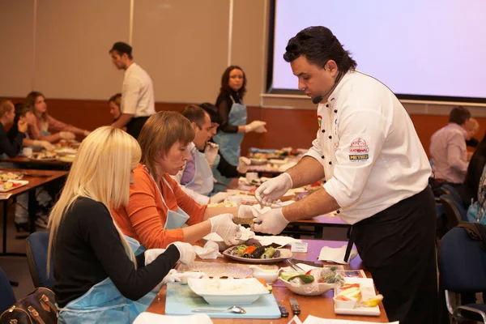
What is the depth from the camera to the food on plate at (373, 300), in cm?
191.9
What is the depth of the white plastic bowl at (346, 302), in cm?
187.5
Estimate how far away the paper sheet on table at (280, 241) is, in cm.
275.2
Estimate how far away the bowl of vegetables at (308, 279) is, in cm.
205.3
